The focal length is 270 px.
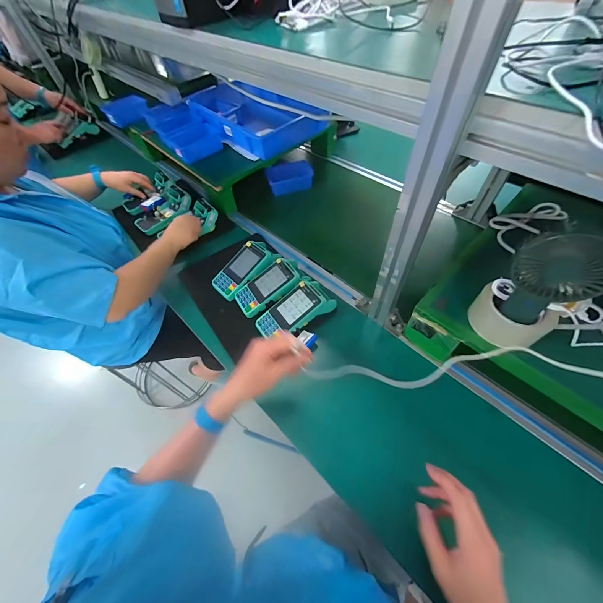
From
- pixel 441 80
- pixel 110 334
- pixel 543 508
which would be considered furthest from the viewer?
pixel 110 334

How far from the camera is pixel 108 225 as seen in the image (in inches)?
26.23

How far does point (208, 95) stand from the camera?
0.910m

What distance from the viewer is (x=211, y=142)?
2.712 feet

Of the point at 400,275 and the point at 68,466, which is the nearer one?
the point at 400,275

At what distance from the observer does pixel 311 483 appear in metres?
0.649

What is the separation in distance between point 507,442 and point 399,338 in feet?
0.876

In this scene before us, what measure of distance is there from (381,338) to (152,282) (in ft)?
1.825

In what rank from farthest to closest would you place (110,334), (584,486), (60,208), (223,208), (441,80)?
1. (223,208)
2. (110,334)
3. (60,208)
4. (584,486)
5. (441,80)

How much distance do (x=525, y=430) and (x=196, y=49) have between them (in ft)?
3.087

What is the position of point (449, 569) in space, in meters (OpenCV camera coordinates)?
(0.169, 0.305, 0.306)

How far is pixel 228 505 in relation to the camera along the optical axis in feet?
2.001

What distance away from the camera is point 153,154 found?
1.023 meters

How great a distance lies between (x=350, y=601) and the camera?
0.309 m

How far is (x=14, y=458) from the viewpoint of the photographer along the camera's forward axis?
1.201 m

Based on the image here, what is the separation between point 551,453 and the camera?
0.461 m

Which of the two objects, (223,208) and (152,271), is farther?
(223,208)

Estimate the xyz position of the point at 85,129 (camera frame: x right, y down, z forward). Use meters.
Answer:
(-0.897, -0.714, 1.115)

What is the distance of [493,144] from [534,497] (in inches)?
24.11

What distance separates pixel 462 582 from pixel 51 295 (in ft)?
2.431

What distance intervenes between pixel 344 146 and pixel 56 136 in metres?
1.145

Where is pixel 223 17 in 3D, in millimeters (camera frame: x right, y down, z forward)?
(-135, -490, 464)
